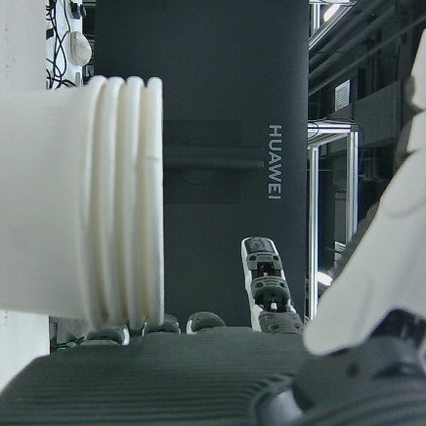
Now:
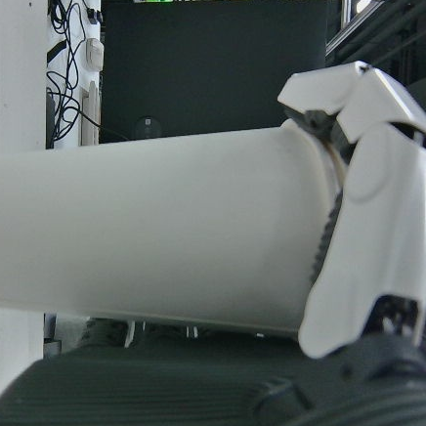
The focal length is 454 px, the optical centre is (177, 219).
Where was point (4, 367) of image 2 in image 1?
[15, 319]
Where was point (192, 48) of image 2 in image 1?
[182, 28]
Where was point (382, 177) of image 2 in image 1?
moved
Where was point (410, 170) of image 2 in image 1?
moved
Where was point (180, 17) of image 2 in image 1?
out of view
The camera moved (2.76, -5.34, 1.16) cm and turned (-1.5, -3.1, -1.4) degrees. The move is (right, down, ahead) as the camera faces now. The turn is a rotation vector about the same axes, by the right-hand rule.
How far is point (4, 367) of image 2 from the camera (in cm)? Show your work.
In image 1: (15, 319)
Lens distortion: small
Without the rotation = (15, 319) rotated by (1.5, 3.1, 1.4) degrees = (41, 301)
Disparity in y = 301 − 367 = -66 px
Pixels from centre = 301 − 219 = 82 px
Depth = (focal length × move down − pixels from centre × move ahead) / disparity = (454 × (-5.34) − 82 × 1.16) / (-66) = (-2424.36 − 95.12) / (-66) = -2519.48 / (-66) = 38.2 cm
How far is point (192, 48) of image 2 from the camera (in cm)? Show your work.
In image 1: (182, 28)
Lens distortion: small
Without the rotation = (182, 28) rotated by (1.5, 3.1, 1.4) degrees = (212, 14)
Disparity in y = 14 − 48 = -34 px
Pixels from centre = 14 − 219 = -205 px
Depth = (focal length × move down − pixels from centre × move ahead) / disparity = (454 × (-5.34) − (-205) × 1.16) / (-34) = (-2424.36 − (-237.8)) / (-34) = -2186.56 / (-34) = 64.3 cm
